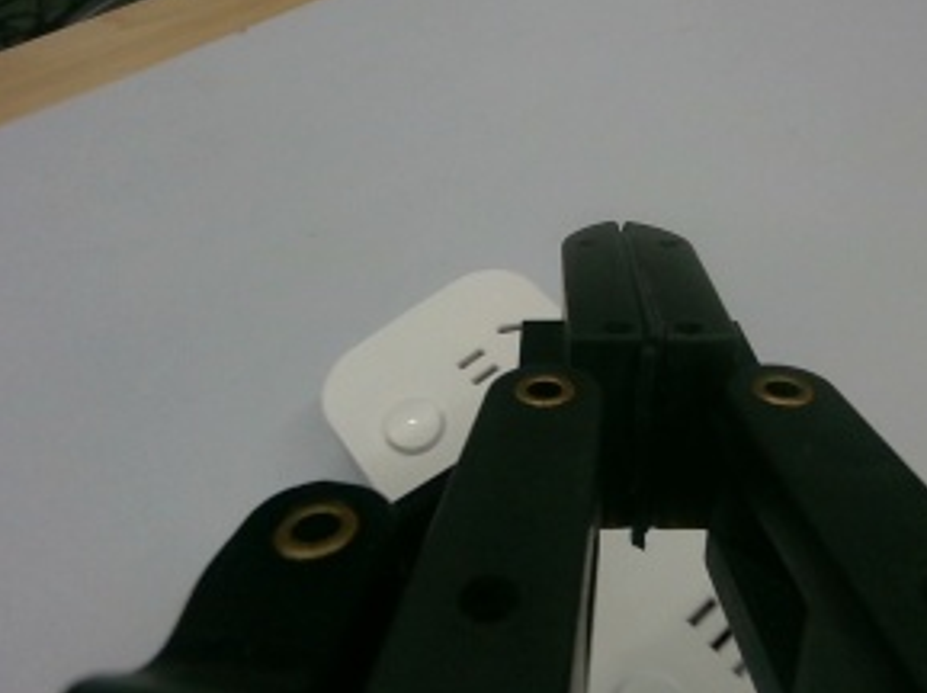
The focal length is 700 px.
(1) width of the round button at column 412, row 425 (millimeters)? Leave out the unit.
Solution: 14
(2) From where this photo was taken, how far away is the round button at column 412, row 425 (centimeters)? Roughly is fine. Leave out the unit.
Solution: 17
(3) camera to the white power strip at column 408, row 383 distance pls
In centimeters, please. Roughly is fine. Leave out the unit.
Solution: 18
